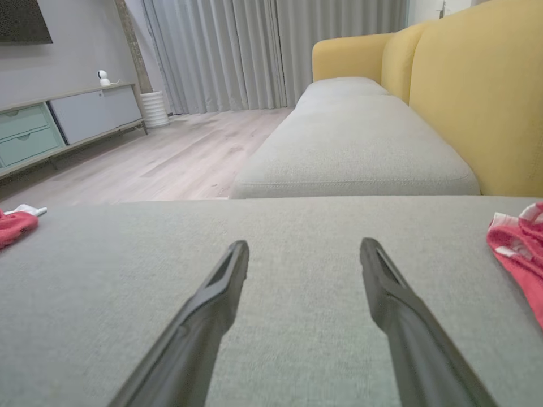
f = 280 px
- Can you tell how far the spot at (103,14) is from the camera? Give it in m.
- Roughly 2.9 meters.
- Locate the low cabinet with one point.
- (23,130)
